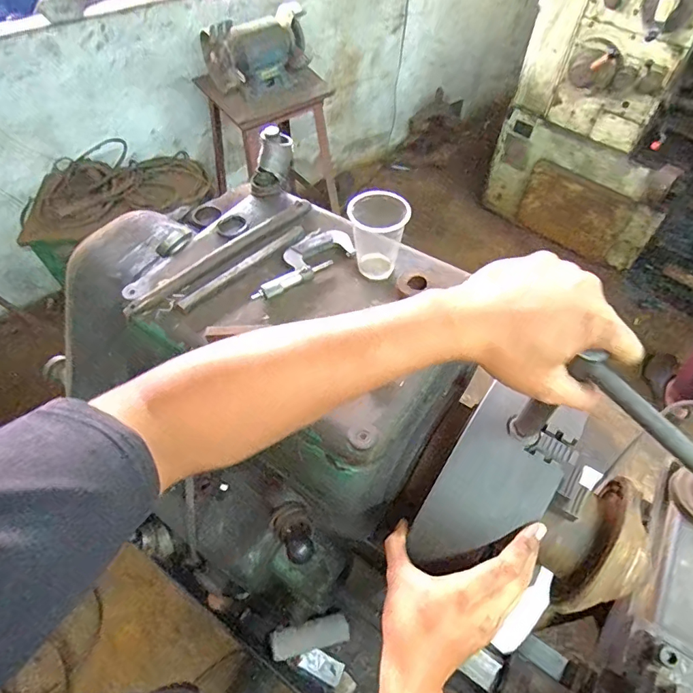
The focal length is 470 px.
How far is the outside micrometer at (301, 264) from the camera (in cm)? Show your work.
Edge pixels: (251, 296), (352, 242)
Physical size ≈ 14.8 cm
Size in the image = √((352 − 251)² + (296 − 242)²) = 115 px
Depth = focal length × physical size / size in the image = 470 × 14.8 / 115 = 60.5 cm
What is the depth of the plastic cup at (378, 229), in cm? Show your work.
Edge pixels: (377, 189), (377, 281)
Physical size ≈ 11.1 cm
Size in the image = 281 − 189 = 92 px
Depth = focal length × physical size / size in the image = 470 × 11.1 / 92 = 56.7 cm
